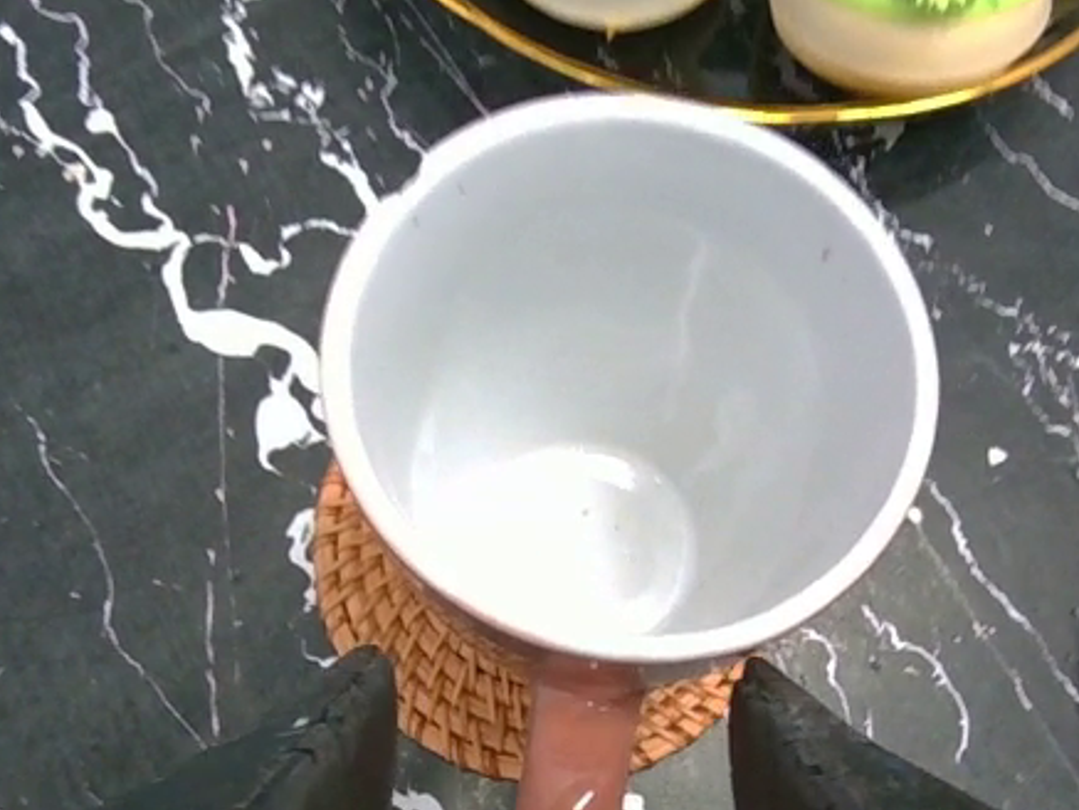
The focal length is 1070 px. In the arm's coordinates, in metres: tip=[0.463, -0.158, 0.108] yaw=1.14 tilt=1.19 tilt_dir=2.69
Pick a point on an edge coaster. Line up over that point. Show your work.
Edge coaster: at (460, 690)
Spot straight below the gripper: (558, 678)
Error right in the image ≈ -0.017 m
Error up in the image ≈ 0.014 m
Image right, in the arm's axes = (cos(yaw), sin(yaw)) = (cos(1.14), sin(1.14)) = (0.418, 0.909)
Image up, in the arm's axes = (-sin(yaw), cos(yaw)) = (-0.909, 0.418)
Move = error right * image right + error up * image up = -0.017 * (0.418, 0.909) + 0.014 * (-0.909, 0.418) = (-0.020, -0.010) m
Goal = tip + move = (0.463, -0.158) + (-0.020, -0.010) = (0.443, -0.168) m
Length of the move = sqrt((-0.020)^2 + (-0.010)^2) = 0.022 m
Lined up to begin with (within 0.02 m)? 0.022 >= 0.02, so no
